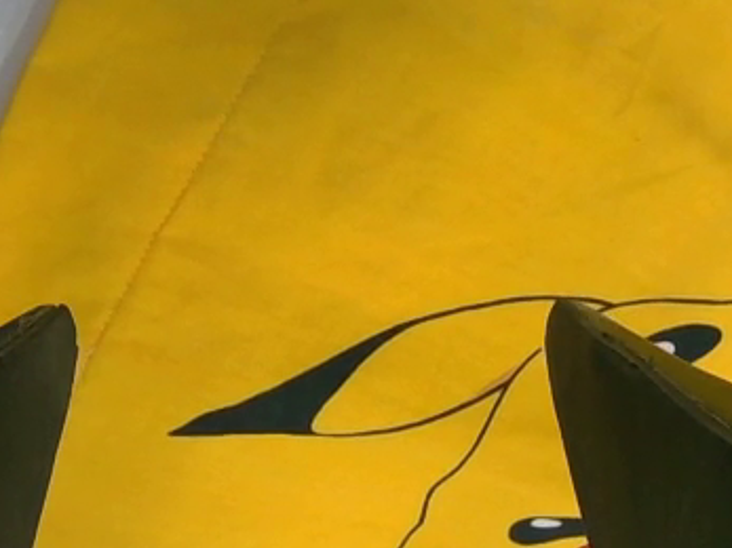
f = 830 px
gripper left or right of the yellow cloth @ x=456, y=9?
Answer:
left
Advancing 40 millimeters: do the gripper fingertips pass the yellow cloth @ x=456, y=9? Reply YES or NO.
Answer:
NO
